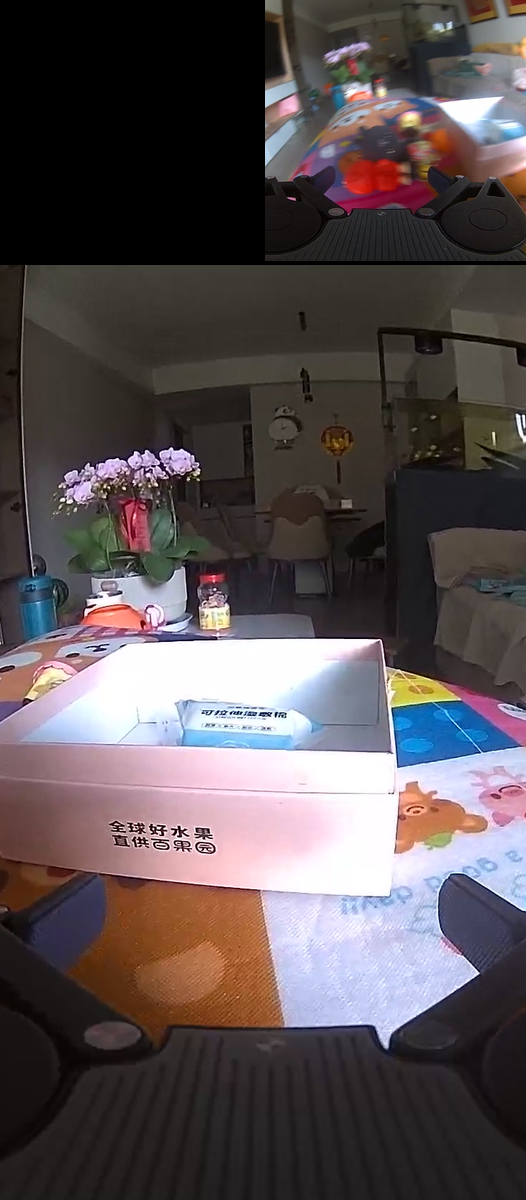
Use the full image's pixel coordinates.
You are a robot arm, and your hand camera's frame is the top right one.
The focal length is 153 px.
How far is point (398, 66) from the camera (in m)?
3.793
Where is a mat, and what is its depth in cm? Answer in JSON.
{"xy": [360, 116], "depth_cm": 47.7}
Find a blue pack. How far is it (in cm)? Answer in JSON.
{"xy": [511, 129], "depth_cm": 20.8}
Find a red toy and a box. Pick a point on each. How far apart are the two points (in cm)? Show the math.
Red toy: pixel (370, 179), depth ≈ 19.6 cm
Box: pixel (503, 151), depth ≈ 15.6 cm
Difference across the image ≈ 18.3 cm
Depth difference = 19.6 - 15.6 = 4.0 cm
Straight-line distance = √(difference across the image² + depth difference²) = √(18.3² + 4.0²) = 18.7 cm
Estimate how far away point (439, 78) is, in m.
1.665
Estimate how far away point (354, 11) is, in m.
3.669
